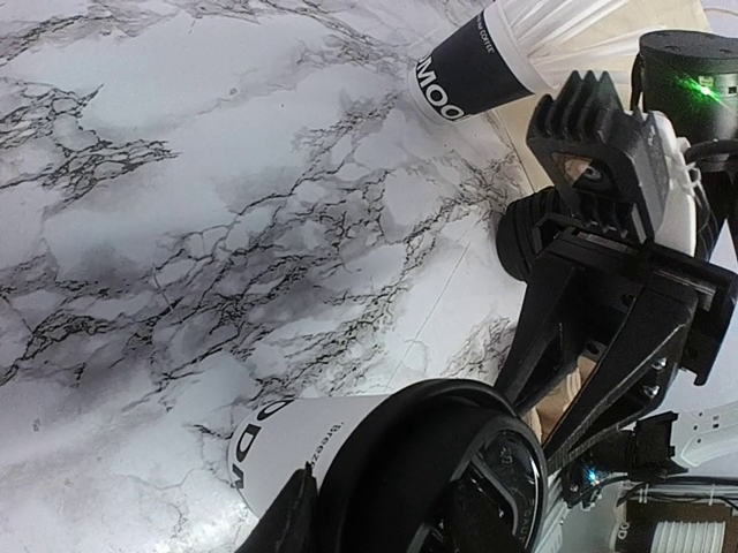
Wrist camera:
would 80 mm of forward travel leave the gripper short of the lidless white paper cup @ (285, 425) Answer: No
